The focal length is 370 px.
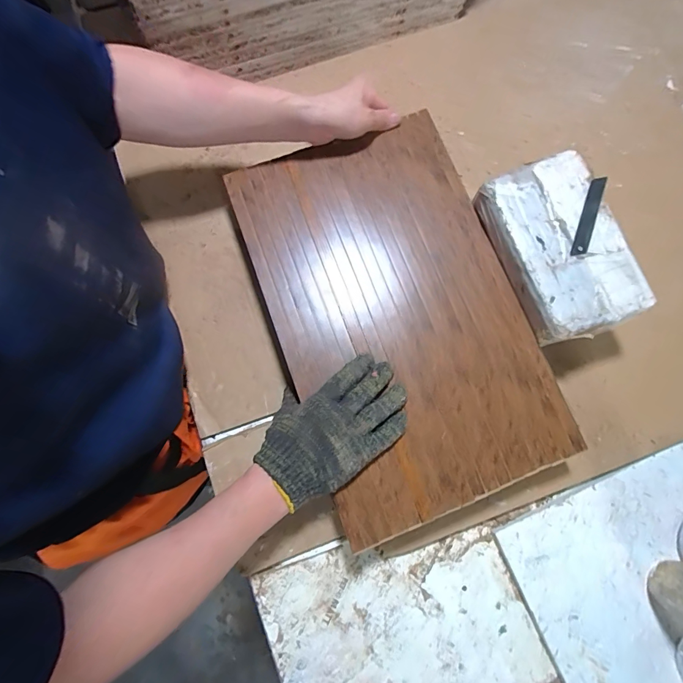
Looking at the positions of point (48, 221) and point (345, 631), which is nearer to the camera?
point (48, 221)

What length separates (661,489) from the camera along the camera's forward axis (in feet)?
1.514

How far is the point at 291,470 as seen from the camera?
368mm

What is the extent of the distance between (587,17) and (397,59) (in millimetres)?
317

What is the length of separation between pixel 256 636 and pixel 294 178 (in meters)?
1.374

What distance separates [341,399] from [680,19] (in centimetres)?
78.2

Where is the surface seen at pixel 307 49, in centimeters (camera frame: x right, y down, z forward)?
(-4.9, -42.1, 54.0)

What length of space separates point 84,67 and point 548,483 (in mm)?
633

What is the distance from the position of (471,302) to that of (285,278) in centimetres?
22.2

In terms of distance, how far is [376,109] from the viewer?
456 mm

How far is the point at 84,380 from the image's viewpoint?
0.966 feet

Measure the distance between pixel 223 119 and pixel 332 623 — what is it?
585 mm

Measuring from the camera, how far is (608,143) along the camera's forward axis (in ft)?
1.802

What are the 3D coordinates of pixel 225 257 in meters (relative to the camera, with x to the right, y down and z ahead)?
(-0.157, -0.113, 0.509)

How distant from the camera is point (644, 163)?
53.7cm

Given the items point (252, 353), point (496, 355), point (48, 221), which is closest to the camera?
point (48, 221)

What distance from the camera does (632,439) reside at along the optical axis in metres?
0.472

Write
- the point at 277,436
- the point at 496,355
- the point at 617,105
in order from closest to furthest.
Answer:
1. the point at 277,436
2. the point at 496,355
3. the point at 617,105

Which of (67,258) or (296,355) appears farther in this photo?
(296,355)

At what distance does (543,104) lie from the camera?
0.562 meters

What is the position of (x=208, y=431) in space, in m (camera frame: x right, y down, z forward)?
(-0.166, 0.112, 0.469)

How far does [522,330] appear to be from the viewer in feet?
1.424

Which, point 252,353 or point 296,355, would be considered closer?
point 296,355
